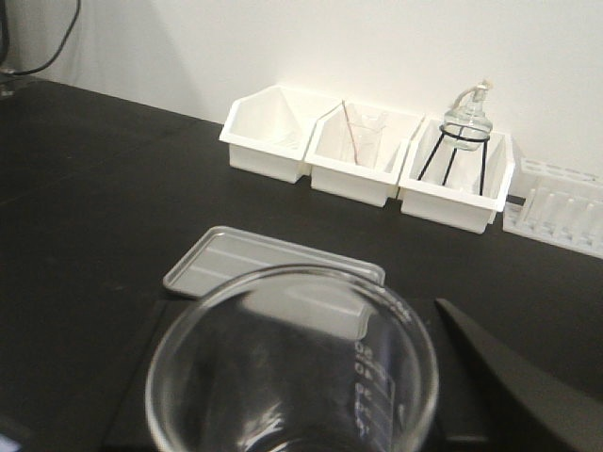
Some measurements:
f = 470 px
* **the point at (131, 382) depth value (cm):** 8.3
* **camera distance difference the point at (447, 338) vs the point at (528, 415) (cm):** 2.9
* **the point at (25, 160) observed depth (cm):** 76.3
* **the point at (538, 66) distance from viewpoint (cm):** 80.5
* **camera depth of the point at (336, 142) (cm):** 84.6
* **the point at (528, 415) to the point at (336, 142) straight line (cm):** 79.3
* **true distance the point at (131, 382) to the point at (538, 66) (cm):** 88.9
